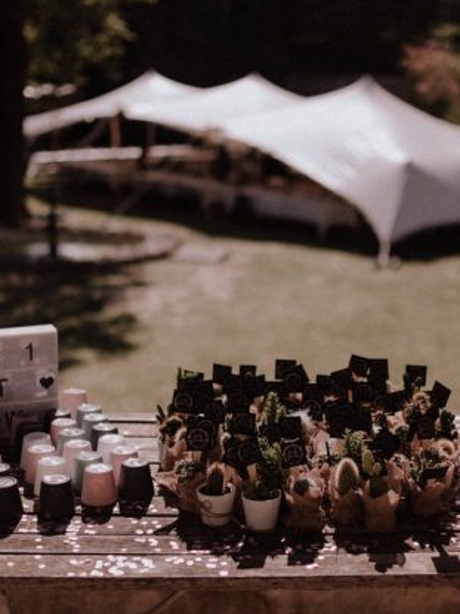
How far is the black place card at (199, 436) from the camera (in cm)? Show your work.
Edge pixels: (201, 416), (201, 451)
Actual size ≈ 12.4 cm
Size in pixels = 451 − 416 = 35 px
Focal length ≈ 930 px
Distance = focal length × actual size ÷ size in pixels = 930 × 12.4 ÷ 35 = 329.5 cm
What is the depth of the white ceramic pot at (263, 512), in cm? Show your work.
Edge pixels: (241, 505), (280, 505)
Actual size ≈ 13.1 cm
Size in pixels = 280 − 241 = 39 px
Distance = focal length × actual size ÷ size in pixels = 930 × 13.1 ÷ 39 = 312.4 cm
